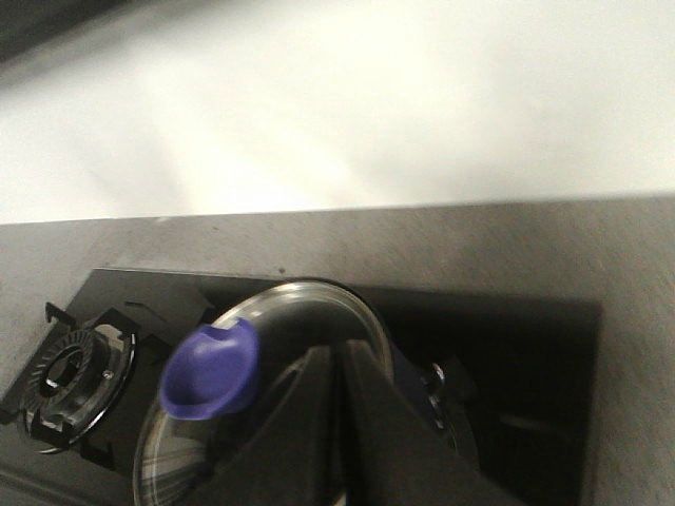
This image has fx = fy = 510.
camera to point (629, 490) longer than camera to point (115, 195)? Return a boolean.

False

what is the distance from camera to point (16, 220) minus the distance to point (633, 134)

From the viewpoint, point (16, 220) is farther than point (633, 134) by approximately 647 mm.

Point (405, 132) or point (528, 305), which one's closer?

Between point (528, 305) and point (405, 132), the one closer to the camera is point (528, 305).

